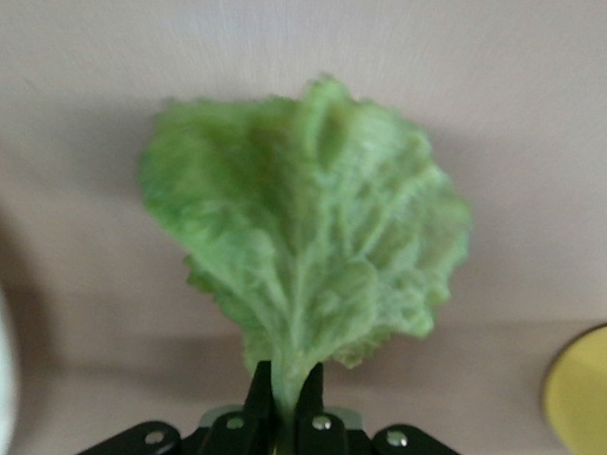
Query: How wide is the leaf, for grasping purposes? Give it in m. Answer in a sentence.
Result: A gripper closing on the leaf needs an opening of about 0.097m.
